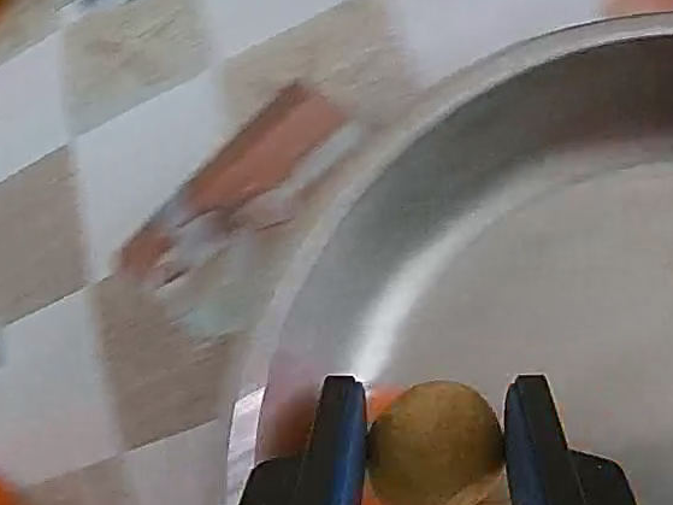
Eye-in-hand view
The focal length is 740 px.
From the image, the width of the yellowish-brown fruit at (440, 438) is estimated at 26 mm.
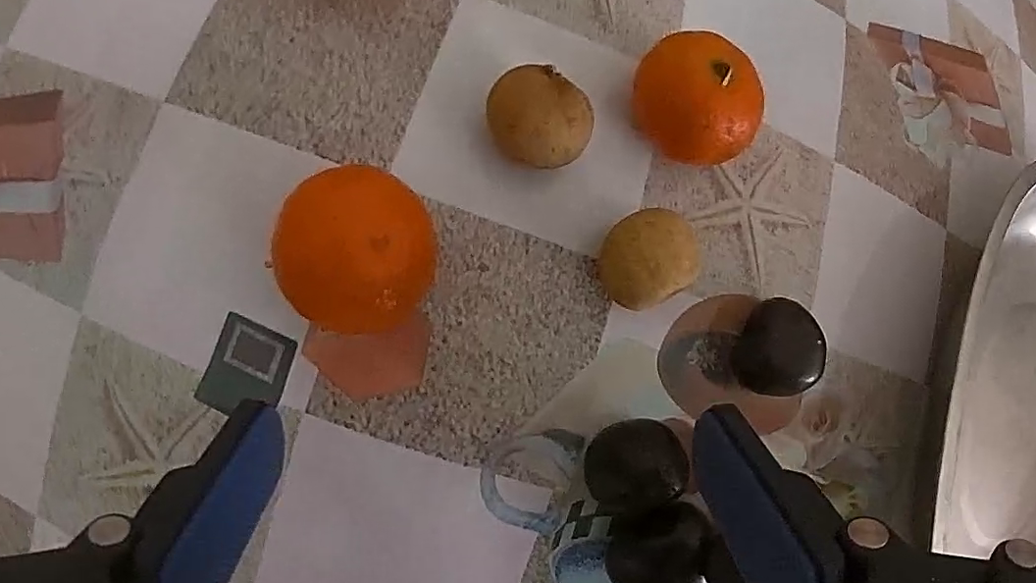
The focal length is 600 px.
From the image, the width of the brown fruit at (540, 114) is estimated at 27 mm.
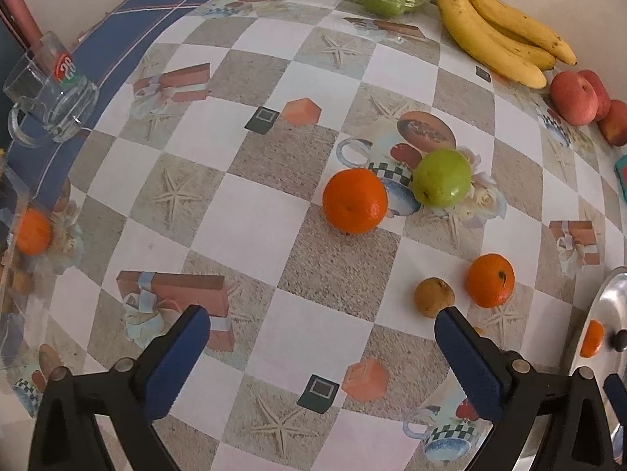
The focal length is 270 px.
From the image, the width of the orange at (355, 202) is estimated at 39 mm.
